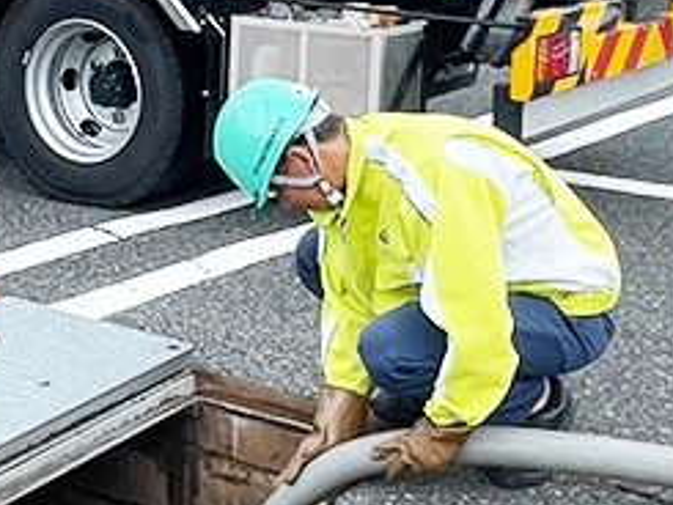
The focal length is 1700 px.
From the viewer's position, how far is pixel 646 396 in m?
4.76

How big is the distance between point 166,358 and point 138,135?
1911mm

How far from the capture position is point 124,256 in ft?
19.5

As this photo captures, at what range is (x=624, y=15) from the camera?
6901 mm

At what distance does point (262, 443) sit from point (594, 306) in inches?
41.8

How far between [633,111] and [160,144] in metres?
3.08

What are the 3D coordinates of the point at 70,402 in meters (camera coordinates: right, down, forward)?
(-0.70, 0.39, 4.42)

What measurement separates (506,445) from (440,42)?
8.98 ft

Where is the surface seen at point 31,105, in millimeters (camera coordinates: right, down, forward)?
(-1218, -587, 6681)

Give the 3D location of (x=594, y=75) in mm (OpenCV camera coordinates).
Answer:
(957, -668, 6556)

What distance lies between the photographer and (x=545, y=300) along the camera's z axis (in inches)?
159

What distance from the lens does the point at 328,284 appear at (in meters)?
4.16

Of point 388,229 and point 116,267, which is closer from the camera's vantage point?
point 388,229

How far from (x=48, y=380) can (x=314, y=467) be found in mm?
985

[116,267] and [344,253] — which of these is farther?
[116,267]

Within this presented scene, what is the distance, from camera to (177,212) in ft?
21.5

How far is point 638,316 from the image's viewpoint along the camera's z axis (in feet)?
17.7

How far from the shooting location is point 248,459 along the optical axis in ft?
15.4

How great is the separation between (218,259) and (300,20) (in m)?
0.93

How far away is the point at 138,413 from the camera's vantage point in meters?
4.54
